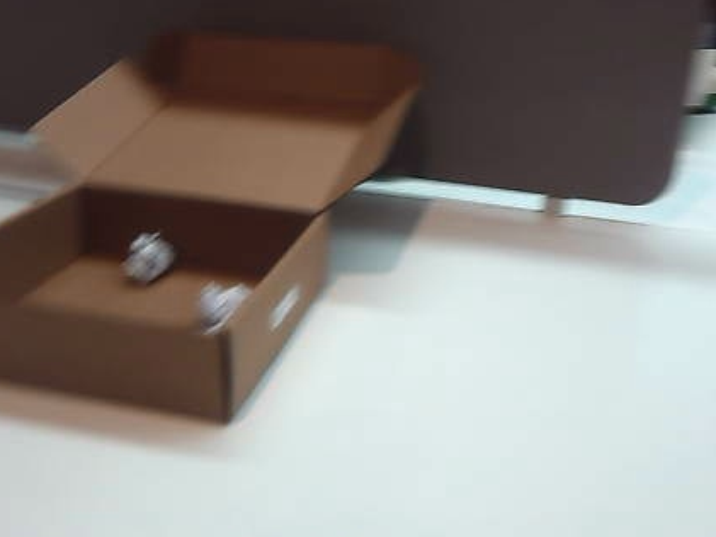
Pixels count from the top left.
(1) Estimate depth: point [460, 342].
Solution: About 529 mm
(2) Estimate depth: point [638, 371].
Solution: About 502 mm
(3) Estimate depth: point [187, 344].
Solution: About 415 mm
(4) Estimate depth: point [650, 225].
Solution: About 736 mm
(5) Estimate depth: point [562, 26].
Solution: About 671 mm
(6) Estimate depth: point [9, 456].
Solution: About 407 mm
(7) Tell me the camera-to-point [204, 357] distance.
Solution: About 417 mm
